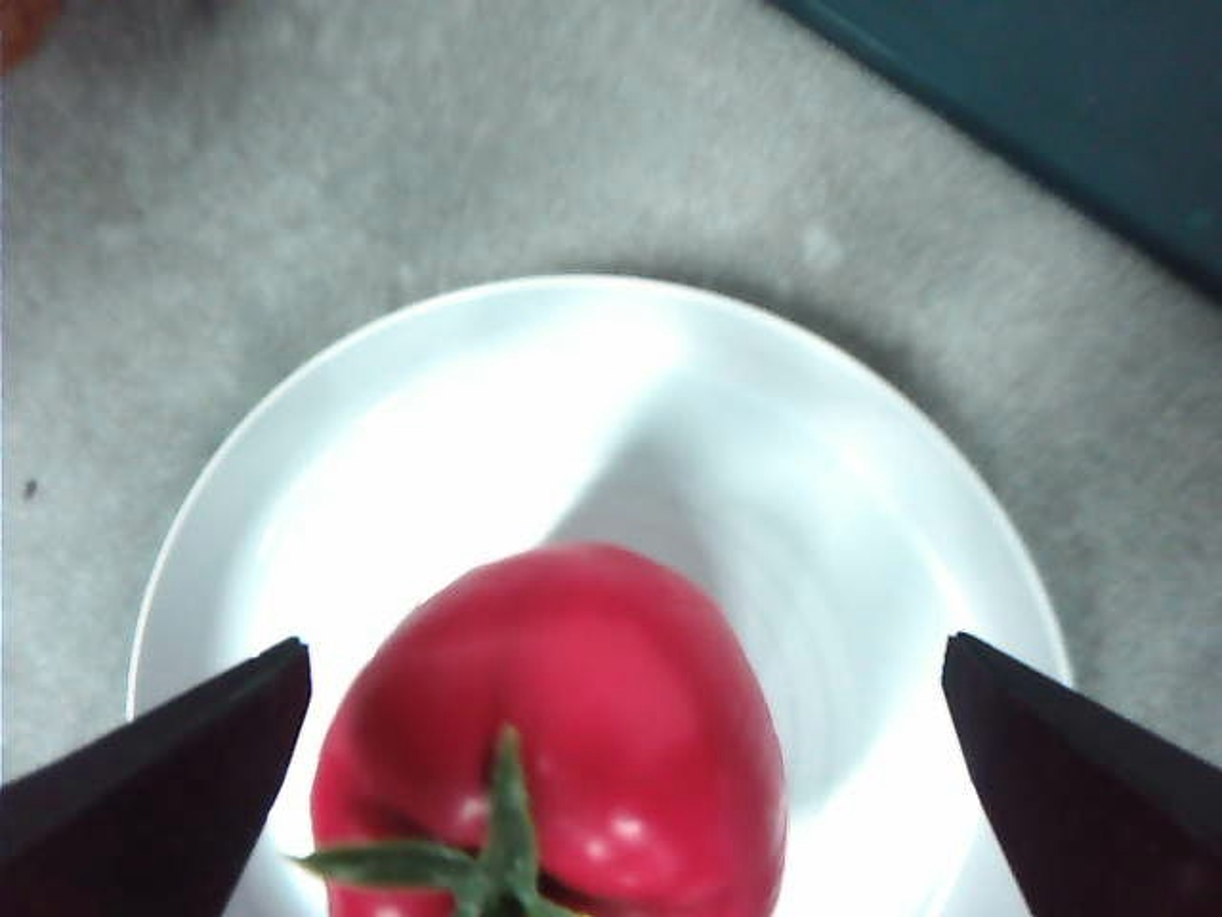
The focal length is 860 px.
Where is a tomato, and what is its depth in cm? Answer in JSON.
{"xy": [583, 648], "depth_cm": 11.7}
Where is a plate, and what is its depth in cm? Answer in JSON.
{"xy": [669, 421], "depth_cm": 17.5}
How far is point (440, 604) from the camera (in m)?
0.131
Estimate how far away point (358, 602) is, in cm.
18.6
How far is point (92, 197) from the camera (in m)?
0.201
